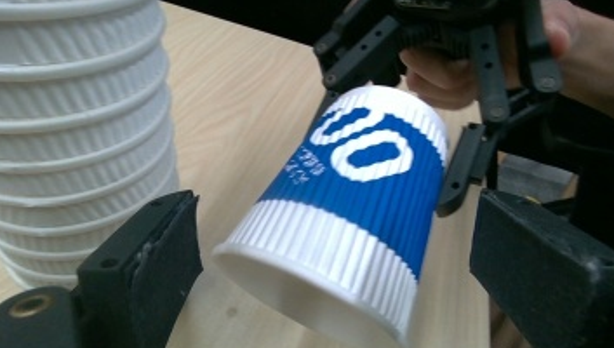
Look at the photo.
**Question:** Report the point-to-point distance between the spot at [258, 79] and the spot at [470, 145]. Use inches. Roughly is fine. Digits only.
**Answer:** 12

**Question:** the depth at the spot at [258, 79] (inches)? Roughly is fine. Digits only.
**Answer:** 17

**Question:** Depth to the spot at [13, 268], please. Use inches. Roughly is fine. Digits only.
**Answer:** 6

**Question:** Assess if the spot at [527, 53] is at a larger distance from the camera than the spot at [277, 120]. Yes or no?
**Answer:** No.

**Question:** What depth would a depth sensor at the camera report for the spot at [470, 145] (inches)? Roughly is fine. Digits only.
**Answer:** 6

